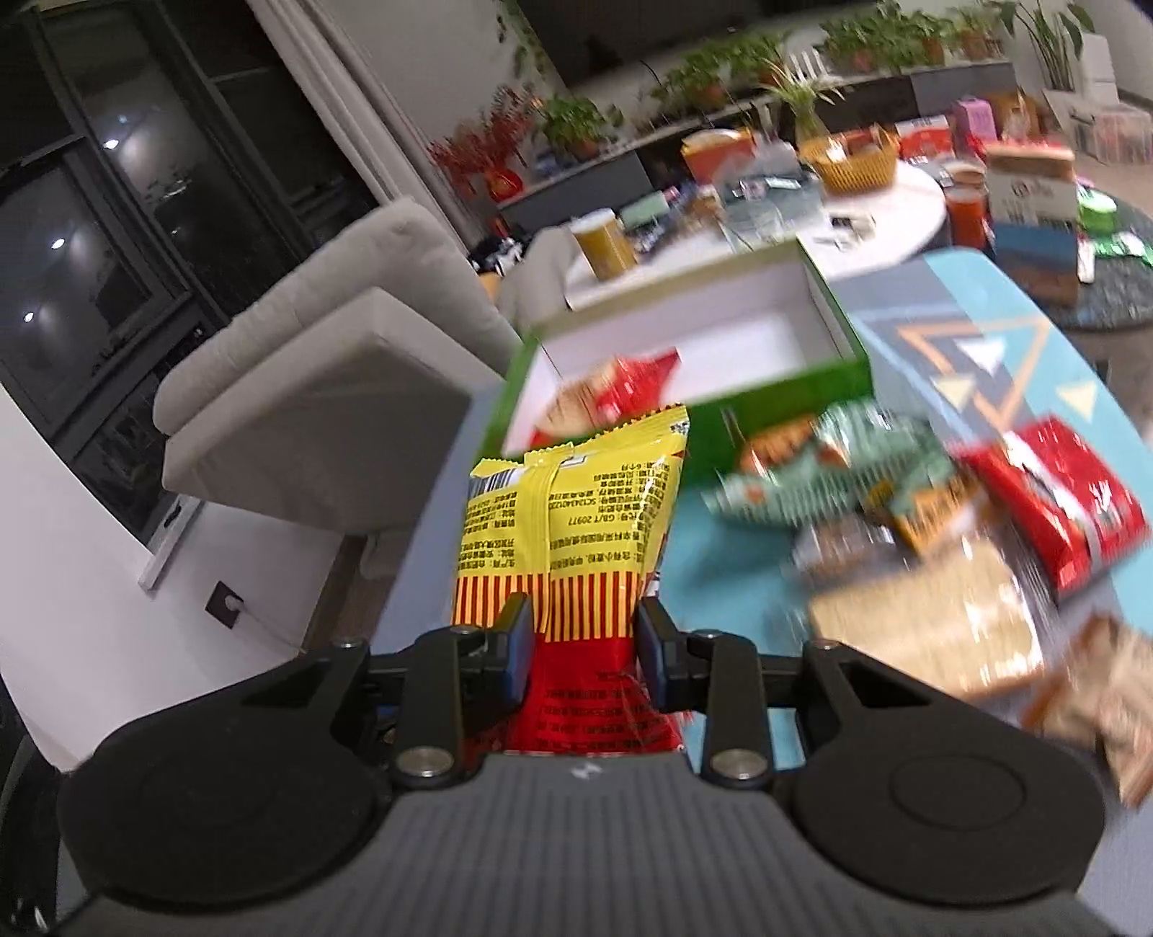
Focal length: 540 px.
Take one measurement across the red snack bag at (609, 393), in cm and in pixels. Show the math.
Real size ≈ 11.0 cm
Endpoints: (540, 420), (674, 368)
Size in pixels = √((674 - 540)² + (420 - 368)²) = 144 px
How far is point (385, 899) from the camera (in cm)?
3.4
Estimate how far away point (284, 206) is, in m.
1.494
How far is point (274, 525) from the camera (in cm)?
118.5
